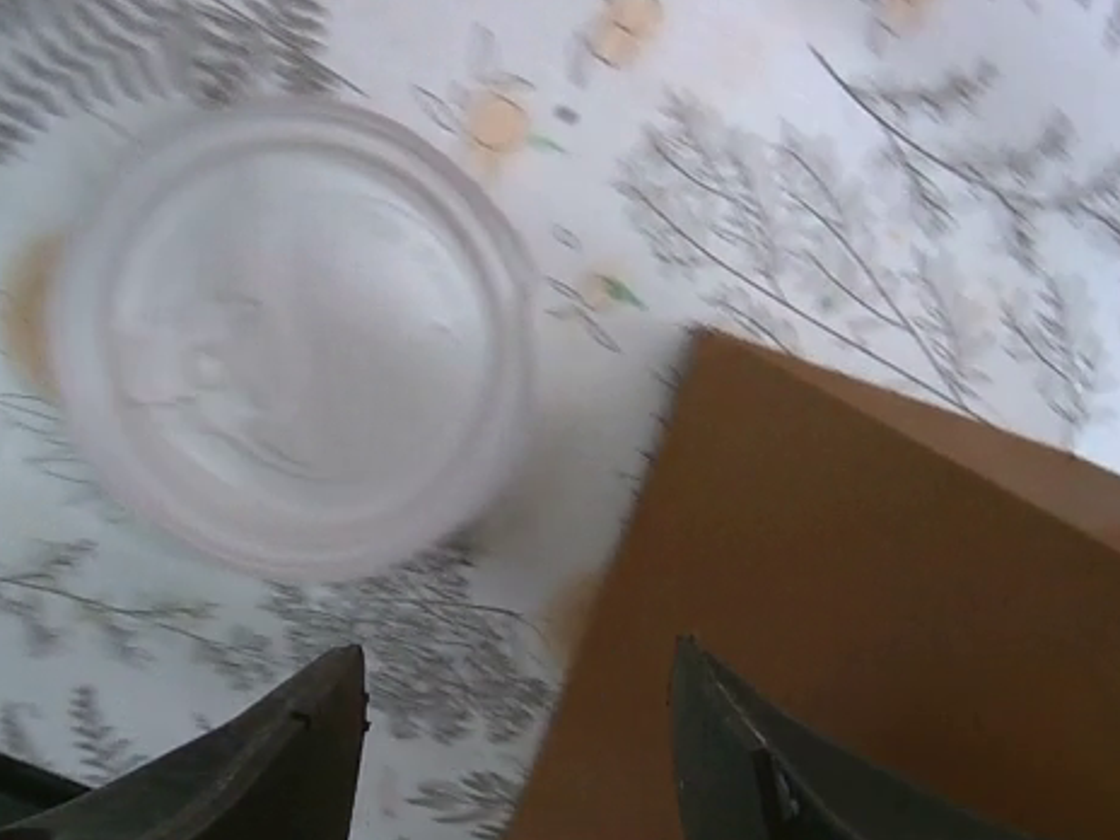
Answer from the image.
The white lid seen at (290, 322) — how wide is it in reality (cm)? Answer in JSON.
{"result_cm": 9}
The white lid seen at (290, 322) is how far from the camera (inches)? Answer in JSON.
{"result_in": 8}
